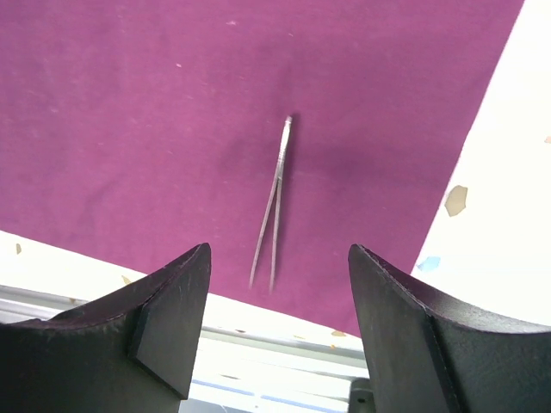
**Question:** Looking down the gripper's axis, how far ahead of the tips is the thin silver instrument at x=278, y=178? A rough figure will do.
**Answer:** 3 inches

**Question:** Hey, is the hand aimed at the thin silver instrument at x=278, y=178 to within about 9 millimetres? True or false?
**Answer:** false

